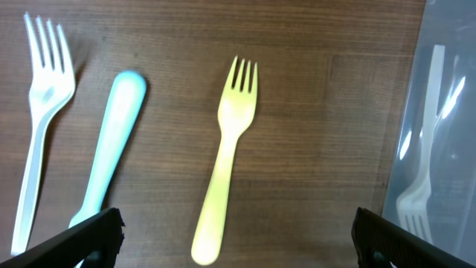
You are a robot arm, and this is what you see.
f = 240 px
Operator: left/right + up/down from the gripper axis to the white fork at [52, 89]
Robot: 13.0cm left and 2.7cm up.
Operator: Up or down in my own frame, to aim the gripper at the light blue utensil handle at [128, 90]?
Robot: Up.
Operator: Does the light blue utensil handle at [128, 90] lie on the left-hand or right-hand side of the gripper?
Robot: Left.
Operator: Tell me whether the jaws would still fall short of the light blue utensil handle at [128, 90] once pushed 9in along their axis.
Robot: No.
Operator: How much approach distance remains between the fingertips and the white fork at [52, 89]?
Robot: 9.4cm.
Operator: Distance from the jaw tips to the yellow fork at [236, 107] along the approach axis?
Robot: 9.9cm.
